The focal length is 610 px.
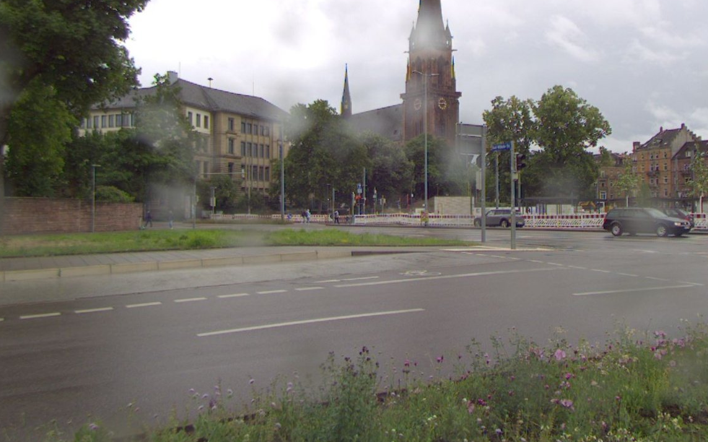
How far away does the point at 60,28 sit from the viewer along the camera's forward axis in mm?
17265

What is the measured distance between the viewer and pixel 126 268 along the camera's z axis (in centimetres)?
1375

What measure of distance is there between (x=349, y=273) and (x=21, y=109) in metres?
30.2

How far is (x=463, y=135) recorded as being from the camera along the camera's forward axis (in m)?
27.4

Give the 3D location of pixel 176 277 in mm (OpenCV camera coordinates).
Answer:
(-3463, 1041, 12133)

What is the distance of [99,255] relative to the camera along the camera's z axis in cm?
1478

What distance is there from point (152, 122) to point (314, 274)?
5540cm

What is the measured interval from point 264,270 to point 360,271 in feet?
7.20

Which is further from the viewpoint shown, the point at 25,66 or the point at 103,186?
the point at 103,186

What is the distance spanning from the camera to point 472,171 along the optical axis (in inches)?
1094

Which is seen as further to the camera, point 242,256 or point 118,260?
point 242,256

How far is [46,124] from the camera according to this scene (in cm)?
3507

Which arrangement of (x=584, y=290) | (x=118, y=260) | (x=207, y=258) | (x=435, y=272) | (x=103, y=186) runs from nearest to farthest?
(x=584, y=290) → (x=435, y=272) → (x=118, y=260) → (x=207, y=258) → (x=103, y=186)

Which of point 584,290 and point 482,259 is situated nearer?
point 584,290

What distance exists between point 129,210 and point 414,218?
1026 inches

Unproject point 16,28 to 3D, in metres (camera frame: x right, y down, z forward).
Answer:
(-9.49, -5.21, 17.26)

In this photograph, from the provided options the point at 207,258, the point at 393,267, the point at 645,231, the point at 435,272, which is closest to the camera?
the point at 435,272

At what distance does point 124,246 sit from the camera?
16581 mm

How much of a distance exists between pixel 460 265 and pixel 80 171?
55.1 m

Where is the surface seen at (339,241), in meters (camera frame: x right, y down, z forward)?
(-0.46, 0.60, 19.25)

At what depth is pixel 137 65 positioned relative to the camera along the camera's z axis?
60558mm

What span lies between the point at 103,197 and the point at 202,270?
35.4 m

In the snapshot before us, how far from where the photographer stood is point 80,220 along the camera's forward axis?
43875 mm
